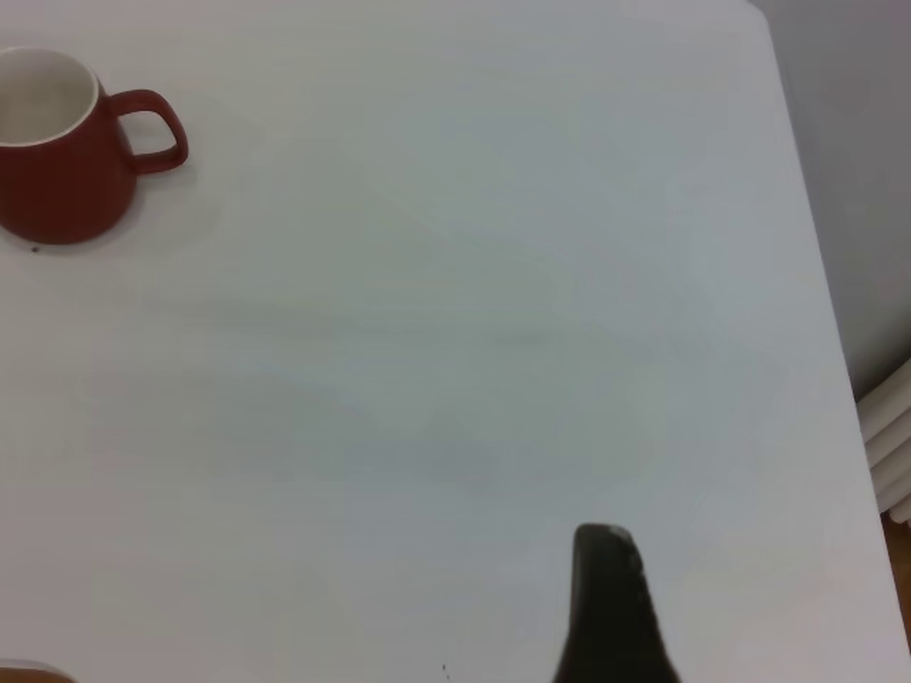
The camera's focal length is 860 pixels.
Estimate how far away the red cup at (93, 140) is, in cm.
53.3
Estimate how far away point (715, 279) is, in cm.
57.9
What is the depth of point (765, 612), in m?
0.469
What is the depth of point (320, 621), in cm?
44.5
